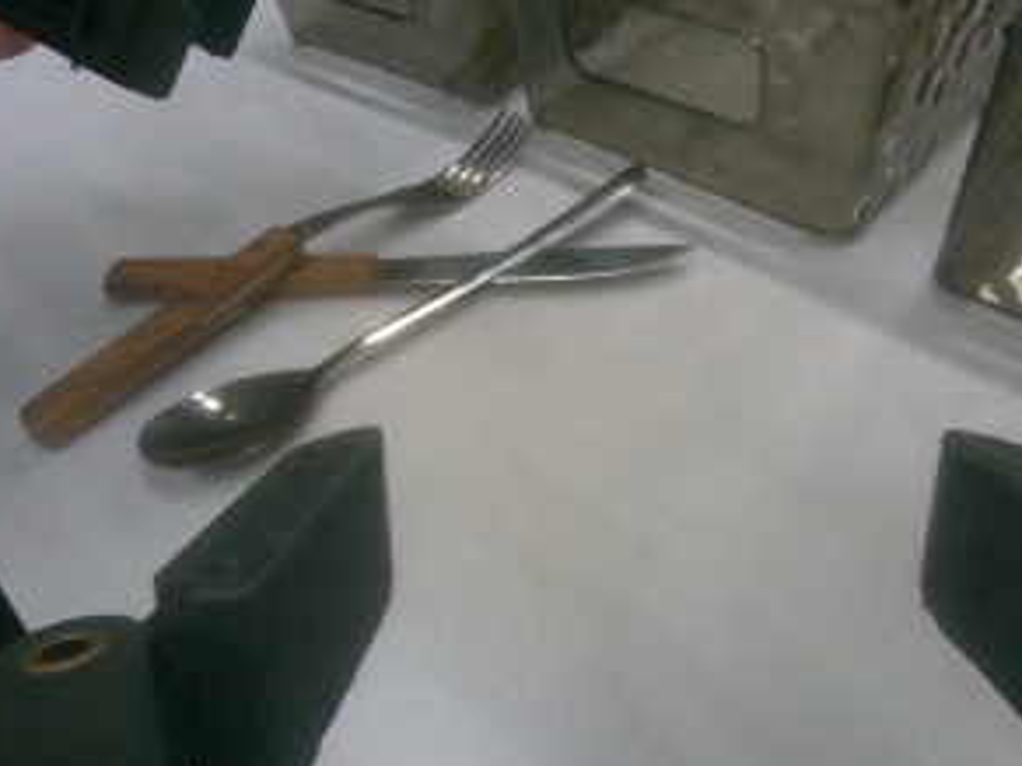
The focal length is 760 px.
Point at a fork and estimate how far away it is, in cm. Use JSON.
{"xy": [176, 327], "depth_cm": 23.8}
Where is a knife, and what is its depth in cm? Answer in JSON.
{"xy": [159, 278], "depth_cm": 26.0}
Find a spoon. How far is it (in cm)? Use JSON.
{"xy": [229, 417], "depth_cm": 21.5}
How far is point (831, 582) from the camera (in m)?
0.18
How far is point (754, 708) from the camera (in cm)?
16.0
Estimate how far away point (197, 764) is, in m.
0.07
